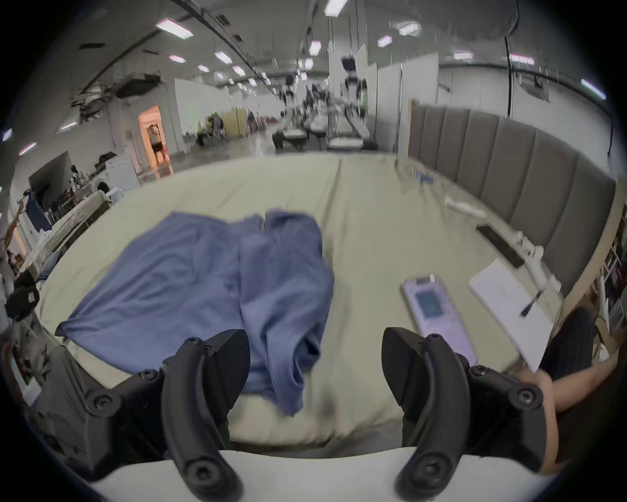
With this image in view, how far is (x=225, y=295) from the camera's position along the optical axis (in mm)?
233

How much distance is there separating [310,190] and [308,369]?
46.3cm

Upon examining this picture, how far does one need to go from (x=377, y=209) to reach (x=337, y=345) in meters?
0.339

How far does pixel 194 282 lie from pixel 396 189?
58.7 centimetres

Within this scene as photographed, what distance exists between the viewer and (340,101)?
1.796 m

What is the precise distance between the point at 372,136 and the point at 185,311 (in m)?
4.676

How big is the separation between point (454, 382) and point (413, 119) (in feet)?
4.037

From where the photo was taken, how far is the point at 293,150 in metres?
3.375

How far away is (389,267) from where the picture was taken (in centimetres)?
28.6

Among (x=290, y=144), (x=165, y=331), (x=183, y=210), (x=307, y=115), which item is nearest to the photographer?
(x=165, y=331)

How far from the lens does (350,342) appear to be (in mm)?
199

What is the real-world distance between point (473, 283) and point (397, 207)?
267mm

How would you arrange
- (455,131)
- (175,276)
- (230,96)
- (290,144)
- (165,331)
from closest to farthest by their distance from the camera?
(165,331) → (175,276) → (455,131) → (290,144) → (230,96)

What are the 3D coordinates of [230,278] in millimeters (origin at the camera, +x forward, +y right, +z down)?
(256, -122, 40)

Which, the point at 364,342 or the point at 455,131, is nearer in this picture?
the point at 364,342

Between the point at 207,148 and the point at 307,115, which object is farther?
the point at 207,148

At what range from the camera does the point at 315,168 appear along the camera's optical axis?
2.328ft

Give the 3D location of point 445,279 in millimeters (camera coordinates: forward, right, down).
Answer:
(258, 220, 47)

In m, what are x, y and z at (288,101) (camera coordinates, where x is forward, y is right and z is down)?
(2.836, -0.478, -2.904)

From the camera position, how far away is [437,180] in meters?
0.634

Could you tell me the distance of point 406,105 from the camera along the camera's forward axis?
2.163 m

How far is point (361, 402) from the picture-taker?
0.476ft

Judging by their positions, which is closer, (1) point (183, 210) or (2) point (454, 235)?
(2) point (454, 235)
